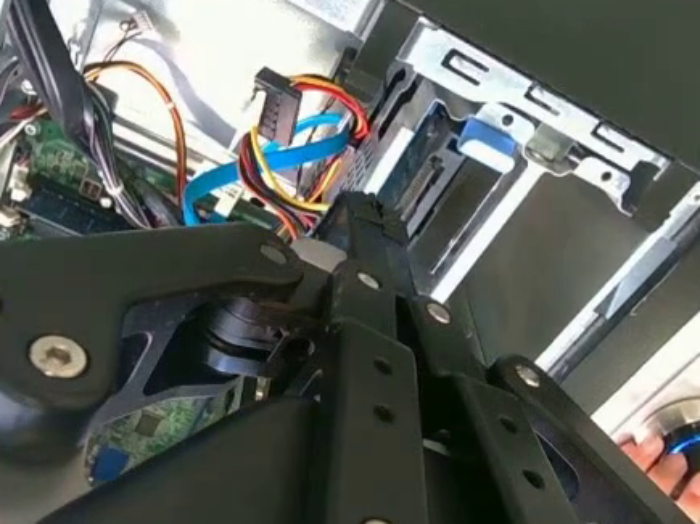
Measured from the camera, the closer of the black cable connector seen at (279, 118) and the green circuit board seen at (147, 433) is the black cable connector.
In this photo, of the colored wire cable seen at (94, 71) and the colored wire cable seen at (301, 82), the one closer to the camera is the colored wire cable seen at (301, 82).
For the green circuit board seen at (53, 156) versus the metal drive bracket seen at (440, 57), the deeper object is the green circuit board.
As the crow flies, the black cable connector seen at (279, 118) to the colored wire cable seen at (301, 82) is 0.018 meters.
